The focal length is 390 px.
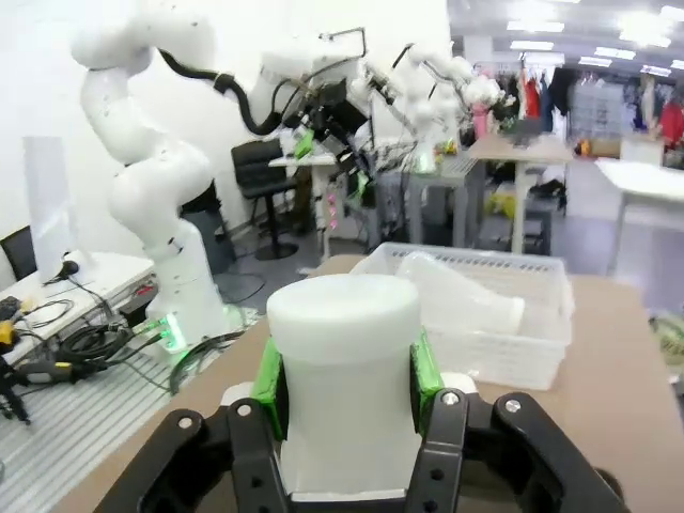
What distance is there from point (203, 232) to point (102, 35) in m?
2.417

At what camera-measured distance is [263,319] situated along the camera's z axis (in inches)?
23.20

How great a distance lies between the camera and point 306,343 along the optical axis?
0.121 metres

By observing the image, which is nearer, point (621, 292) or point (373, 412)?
point (373, 412)

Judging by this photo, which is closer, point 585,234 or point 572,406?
point 572,406

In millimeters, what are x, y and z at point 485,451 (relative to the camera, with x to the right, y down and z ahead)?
(44, 57, 104)

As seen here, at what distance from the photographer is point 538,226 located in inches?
99.01

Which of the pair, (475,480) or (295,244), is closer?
(475,480)

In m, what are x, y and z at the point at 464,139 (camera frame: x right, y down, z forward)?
(1.084, -1.139, 3.240)

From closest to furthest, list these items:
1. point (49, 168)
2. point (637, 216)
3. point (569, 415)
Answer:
1. point (569, 415)
2. point (49, 168)
3. point (637, 216)

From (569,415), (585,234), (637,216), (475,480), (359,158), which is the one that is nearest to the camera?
(475,480)

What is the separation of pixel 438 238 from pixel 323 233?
81.4 centimetres

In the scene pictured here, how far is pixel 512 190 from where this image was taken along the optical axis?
361.1cm

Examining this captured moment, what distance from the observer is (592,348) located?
0.425 m

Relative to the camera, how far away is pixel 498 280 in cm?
55.0

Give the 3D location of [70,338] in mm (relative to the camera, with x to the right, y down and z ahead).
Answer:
(-672, 176, 777)

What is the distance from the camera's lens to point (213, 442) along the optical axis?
10.2 cm

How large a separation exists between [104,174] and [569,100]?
413.4 centimetres

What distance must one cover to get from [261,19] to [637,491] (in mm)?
4106

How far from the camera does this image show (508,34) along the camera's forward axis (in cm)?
422.7

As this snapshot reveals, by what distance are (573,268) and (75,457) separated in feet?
9.219

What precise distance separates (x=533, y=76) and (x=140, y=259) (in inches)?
142.48

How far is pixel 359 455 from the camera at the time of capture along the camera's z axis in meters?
0.131
